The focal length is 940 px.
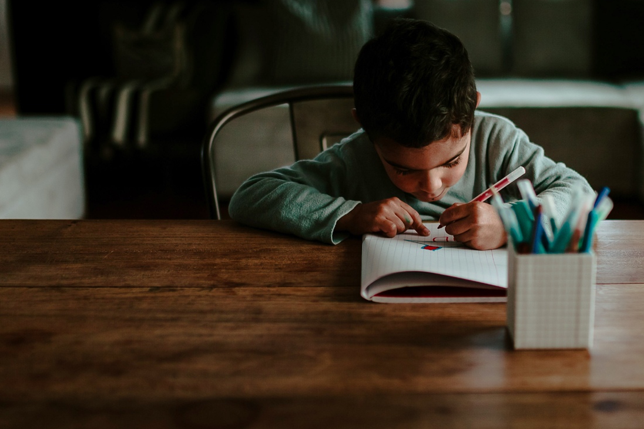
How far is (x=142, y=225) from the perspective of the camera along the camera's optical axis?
127 centimetres

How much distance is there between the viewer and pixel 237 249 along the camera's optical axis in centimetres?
114

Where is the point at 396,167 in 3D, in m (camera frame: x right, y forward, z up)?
(0.10, 1.25, 0.06)

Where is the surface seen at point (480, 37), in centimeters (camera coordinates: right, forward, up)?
(70, 414, 78)

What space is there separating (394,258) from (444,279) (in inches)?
2.6

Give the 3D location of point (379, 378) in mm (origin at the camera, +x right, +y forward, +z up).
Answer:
(47, 760, -134)

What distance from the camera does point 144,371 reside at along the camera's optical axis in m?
0.79

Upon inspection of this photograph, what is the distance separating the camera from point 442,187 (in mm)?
1240

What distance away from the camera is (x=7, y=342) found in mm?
865

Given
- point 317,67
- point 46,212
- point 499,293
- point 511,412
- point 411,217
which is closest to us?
point 511,412

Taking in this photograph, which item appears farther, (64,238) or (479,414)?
(64,238)

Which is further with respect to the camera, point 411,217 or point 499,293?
point 411,217

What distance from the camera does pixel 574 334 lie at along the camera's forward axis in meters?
0.80

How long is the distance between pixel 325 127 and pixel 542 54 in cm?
271

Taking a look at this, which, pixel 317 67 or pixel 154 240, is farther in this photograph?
pixel 317 67

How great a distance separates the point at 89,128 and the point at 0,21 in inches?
113

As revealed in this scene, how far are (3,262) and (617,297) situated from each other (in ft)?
2.25

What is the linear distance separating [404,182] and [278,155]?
246 cm

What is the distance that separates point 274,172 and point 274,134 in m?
2.40

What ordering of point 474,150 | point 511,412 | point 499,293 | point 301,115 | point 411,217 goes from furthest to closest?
point 301,115 → point 474,150 → point 411,217 → point 499,293 → point 511,412

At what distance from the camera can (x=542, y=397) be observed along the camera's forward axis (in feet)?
2.35

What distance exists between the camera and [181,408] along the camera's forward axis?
72 cm

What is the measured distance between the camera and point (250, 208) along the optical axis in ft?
4.02
